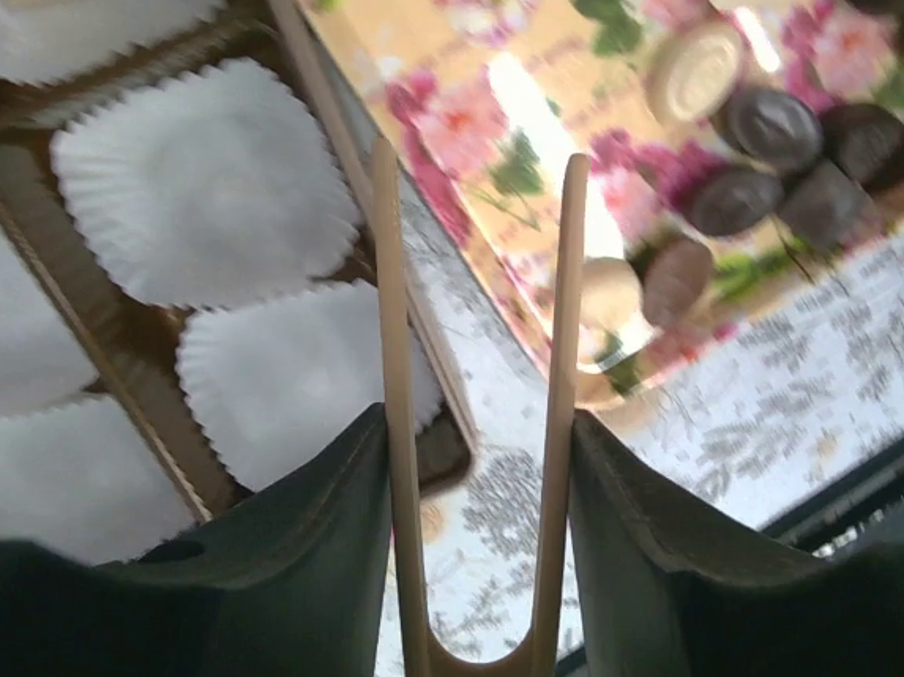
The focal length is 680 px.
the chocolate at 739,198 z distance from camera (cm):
25.0
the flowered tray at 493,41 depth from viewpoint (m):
0.235
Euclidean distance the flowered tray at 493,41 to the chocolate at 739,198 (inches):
4.1
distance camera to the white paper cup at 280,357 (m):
0.263
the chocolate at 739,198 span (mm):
34
